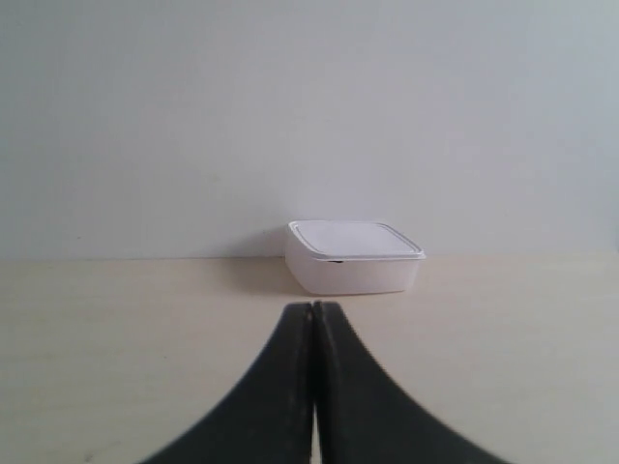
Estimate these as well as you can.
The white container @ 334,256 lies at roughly 62.0 centimeters from the camera.
